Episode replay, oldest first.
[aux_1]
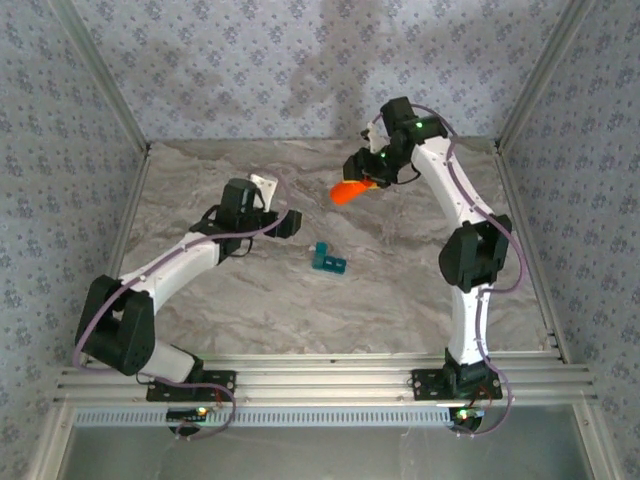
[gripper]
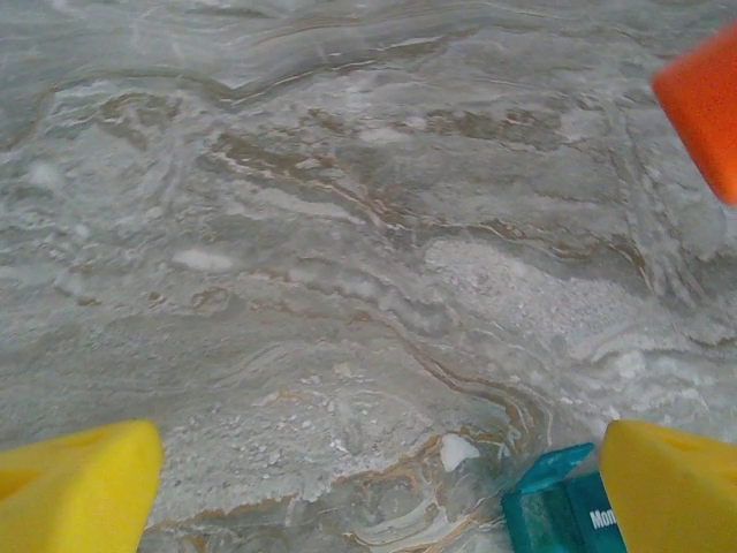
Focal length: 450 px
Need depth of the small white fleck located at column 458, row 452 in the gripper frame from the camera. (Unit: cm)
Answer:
24.5
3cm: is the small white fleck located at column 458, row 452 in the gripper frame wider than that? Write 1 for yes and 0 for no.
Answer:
0
